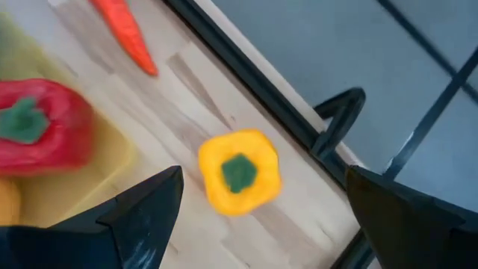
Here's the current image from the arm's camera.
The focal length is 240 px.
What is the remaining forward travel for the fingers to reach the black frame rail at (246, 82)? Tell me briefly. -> Around 187 mm to go.
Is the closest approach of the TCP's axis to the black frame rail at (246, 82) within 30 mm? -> yes
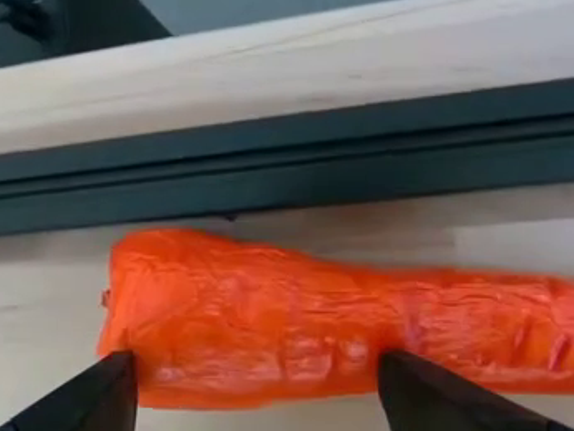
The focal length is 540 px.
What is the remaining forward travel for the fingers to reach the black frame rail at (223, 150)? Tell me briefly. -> Around 28 mm to go.
